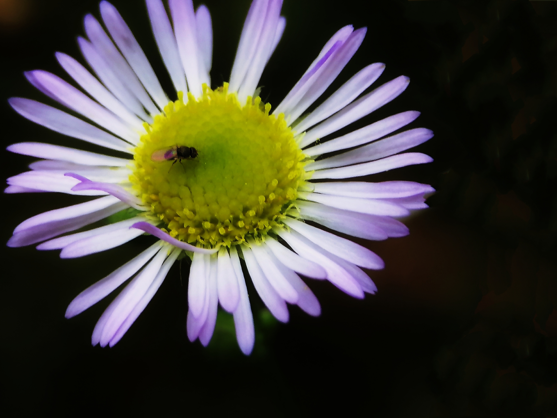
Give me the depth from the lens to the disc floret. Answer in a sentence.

The range from the camera to the disc floret is 1.8 in.

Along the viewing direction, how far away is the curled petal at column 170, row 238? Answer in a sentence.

Looking through the camera, the curled petal at column 170, row 238 is about 1.5 in away.

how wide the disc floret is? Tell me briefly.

The width of the disc floret is 0.4 in.

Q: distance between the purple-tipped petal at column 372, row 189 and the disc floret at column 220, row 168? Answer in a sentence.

The segment joining the purple-tipped petal at column 372, row 189 and the disc floret at column 220, row 168 has a length of 0.4 in.

